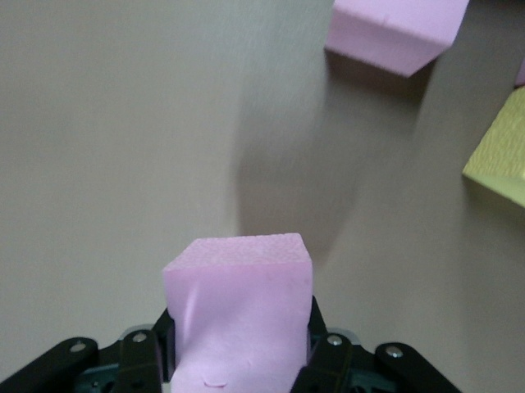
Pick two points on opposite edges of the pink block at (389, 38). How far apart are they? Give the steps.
Physical size ~ 7.1 cm
Edges: (327, 38), (454, 38)
Size in the image = 454 - 327 = 127 px
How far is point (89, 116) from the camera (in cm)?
23.1
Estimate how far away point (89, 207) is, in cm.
24.1
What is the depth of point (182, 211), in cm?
23.4
